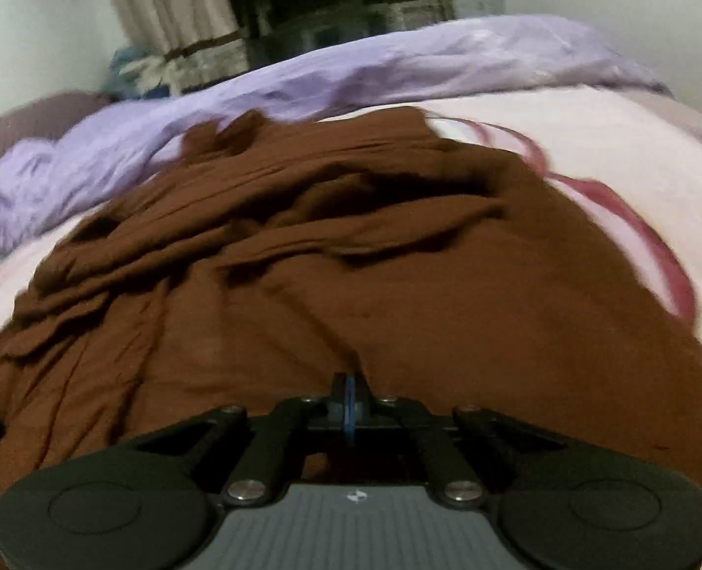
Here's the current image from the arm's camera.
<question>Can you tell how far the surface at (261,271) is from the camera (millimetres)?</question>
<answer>The camera is 207 mm from the surface at (261,271).</answer>
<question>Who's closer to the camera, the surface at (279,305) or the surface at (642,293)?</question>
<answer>Should be the surface at (642,293).</answer>
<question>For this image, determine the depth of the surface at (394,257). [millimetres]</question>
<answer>It's roughly 189 mm from the lens.</answer>
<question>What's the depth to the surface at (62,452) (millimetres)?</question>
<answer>133 mm or so.</answer>
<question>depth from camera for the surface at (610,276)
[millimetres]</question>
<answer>134 mm from the camera.</answer>
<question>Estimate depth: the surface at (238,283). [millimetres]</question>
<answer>Roughly 207 mm from the viewpoint.</answer>
